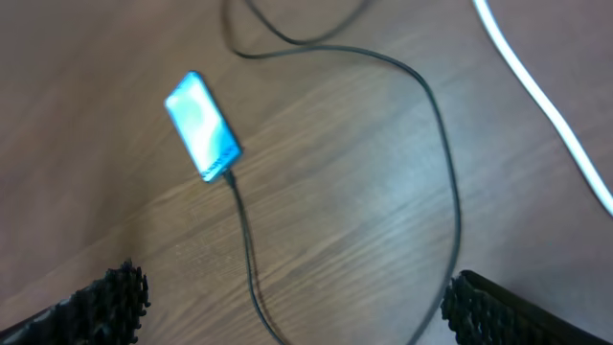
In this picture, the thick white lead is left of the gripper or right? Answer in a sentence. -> To line up with the thick white lead, the gripper must shift right.
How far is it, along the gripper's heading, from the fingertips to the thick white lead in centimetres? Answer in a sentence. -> The forward offset of the thick white lead from the gripper's fingertips along the gripper's pointing direction is 17.0 cm.
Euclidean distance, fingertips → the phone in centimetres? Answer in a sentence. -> From the end effector fingertips to the phone it is 38.4 cm.
